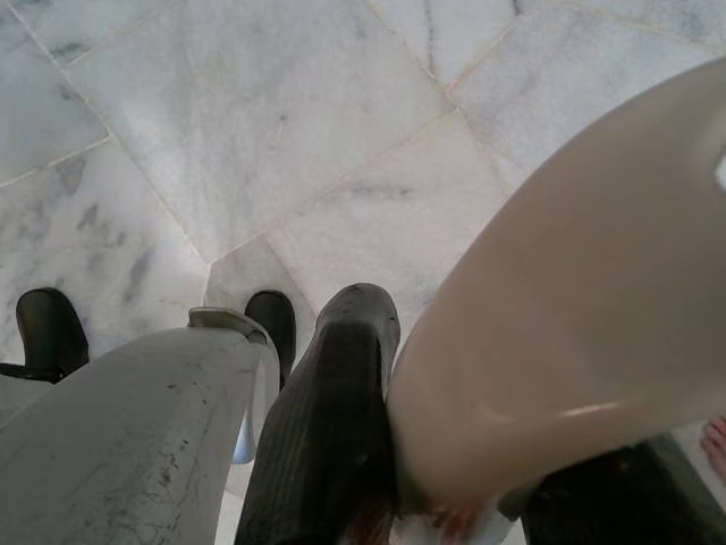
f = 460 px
The spot at pixel (195, 193) sits 627 mm from the camera.
From the viewpoint of this photo, the spot at pixel (67, 345) is 624 mm away.
Comparing how far the spot at pixel (572, 38) and the spot at pixel (624, 191) are from the camera, the farther is the spot at pixel (572, 38).
From the viewpoint of this photo, the spot at pixel (224, 136) is 623 mm away.
